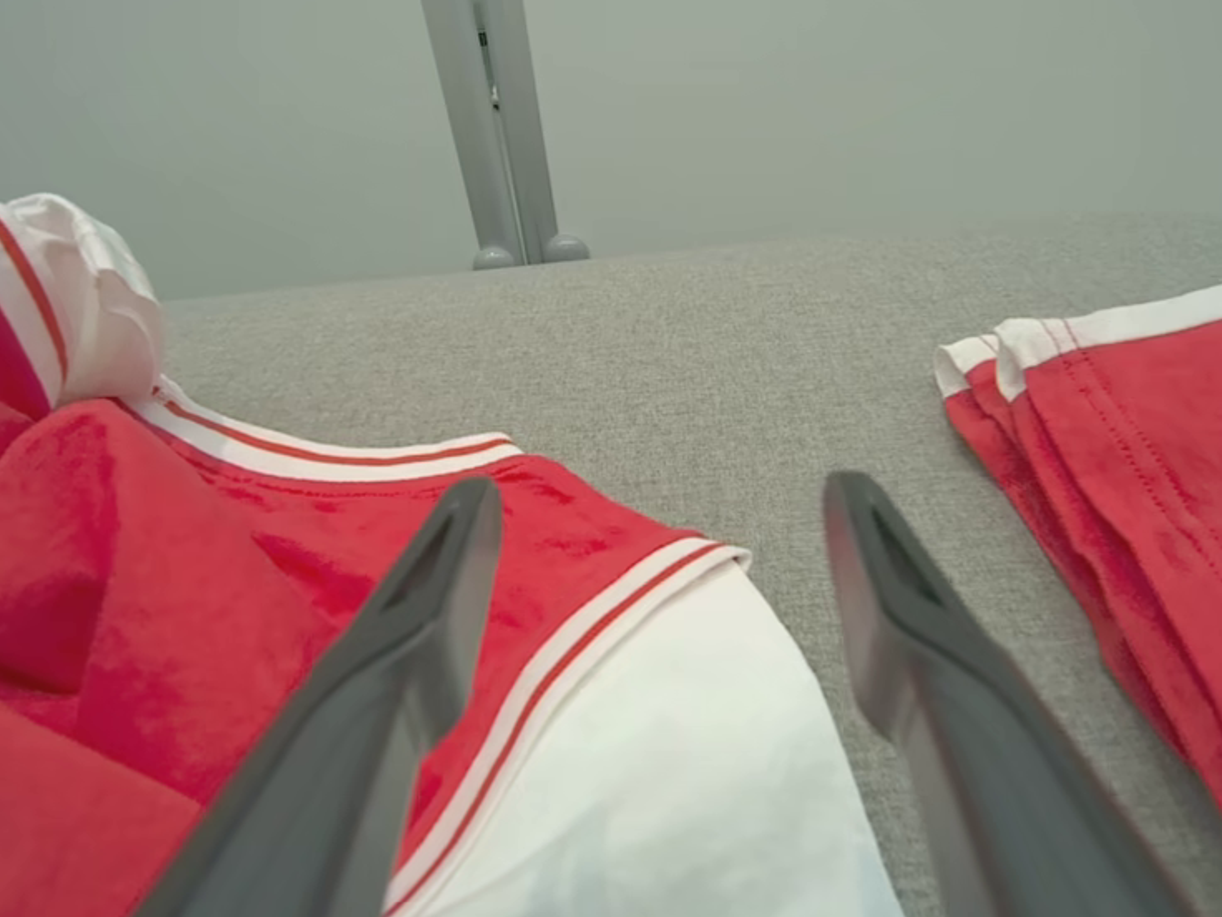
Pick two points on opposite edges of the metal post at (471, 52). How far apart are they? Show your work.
True size: about 6.7 cm
Edge pixels: (435, 60), (529, 40)
Size in pixels = sqrt((529 - 435)^2 + (60 - 40)^2) = 96 px
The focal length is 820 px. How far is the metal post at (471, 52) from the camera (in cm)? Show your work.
Depth = focal length * true size / size in pixels = 820 * 6.7 / 96 = 57.2 cm
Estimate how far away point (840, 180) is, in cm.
62.9
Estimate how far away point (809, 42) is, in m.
0.571
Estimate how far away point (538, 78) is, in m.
0.587
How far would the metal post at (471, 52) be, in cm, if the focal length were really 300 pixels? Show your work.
Depth = focal length * true size / size in pixels = 300 * 6.7 / 96 = 20.9 cm
